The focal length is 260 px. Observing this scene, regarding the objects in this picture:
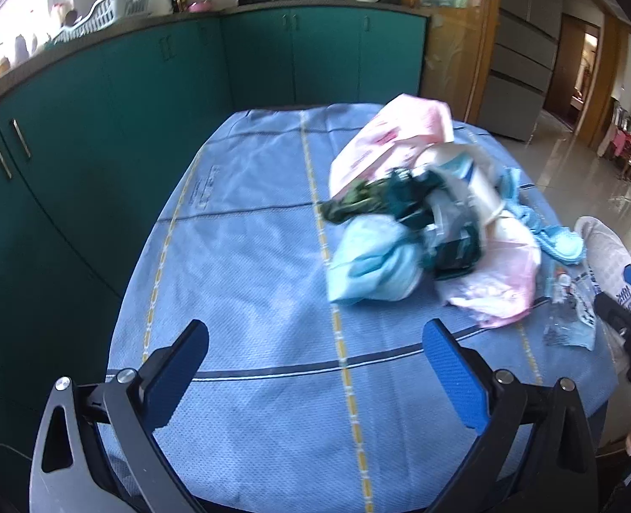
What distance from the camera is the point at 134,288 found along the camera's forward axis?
0.644 ft

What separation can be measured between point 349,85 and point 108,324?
1.77 meters

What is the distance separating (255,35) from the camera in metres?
1.13

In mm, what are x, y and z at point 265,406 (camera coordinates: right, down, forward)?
(-32, 98, 148)

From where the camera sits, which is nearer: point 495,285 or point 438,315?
point 495,285

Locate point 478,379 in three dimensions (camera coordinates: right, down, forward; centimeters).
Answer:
(5.2, 4.0, 6.5)

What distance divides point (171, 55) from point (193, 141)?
1.384 ft

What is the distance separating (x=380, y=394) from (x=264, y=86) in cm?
178.9

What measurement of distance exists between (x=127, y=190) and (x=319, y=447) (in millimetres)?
778

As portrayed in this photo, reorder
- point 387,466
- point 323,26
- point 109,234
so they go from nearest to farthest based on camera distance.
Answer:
point 387,466 → point 109,234 → point 323,26

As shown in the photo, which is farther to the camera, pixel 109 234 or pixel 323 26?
pixel 323 26

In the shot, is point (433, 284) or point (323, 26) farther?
point (323, 26)

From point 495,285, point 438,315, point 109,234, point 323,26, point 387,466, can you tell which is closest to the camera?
point 387,466

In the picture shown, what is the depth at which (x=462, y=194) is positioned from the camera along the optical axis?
0.15m

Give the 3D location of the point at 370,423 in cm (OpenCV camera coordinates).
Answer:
(3.5, 10.7, 14.0)

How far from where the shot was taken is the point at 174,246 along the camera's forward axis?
9.04 inches

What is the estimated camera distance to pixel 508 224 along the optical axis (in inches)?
7.36

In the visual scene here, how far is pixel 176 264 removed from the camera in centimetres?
21.8

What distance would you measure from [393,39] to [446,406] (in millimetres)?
1815

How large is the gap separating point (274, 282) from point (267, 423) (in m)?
0.11

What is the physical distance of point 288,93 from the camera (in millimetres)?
1483

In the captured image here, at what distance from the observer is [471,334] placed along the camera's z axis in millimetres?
171

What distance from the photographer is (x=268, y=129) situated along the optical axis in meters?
0.36
